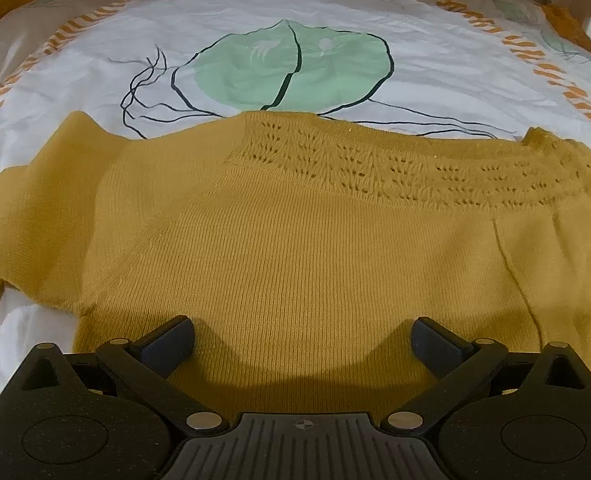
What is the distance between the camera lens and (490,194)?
0.17 meters

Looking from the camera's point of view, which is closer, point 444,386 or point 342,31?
point 444,386

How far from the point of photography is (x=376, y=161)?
19.2 centimetres

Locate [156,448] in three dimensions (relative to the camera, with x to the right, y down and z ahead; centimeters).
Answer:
(-2.6, 3.8, 5.0)

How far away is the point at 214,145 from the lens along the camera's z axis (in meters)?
0.20

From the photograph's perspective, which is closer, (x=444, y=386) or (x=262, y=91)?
(x=444, y=386)

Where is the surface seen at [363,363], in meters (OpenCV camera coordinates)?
(0.025, 0.045, 0.117)

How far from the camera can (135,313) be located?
12.6 cm

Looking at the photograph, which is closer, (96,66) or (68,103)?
(68,103)

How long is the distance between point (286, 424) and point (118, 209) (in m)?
0.15

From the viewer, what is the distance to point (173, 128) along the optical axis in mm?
235

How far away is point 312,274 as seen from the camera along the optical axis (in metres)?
0.14

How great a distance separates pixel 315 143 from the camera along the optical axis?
0.20m

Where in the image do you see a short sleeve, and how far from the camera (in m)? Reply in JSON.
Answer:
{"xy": [10, 230], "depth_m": 0.115}

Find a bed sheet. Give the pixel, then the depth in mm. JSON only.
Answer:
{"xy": [261, 33], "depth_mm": 379}

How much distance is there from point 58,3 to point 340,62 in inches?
28.33

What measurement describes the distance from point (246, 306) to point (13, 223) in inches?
4.62

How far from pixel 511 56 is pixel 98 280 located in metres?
0.59

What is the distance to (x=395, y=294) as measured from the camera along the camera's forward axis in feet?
0.44
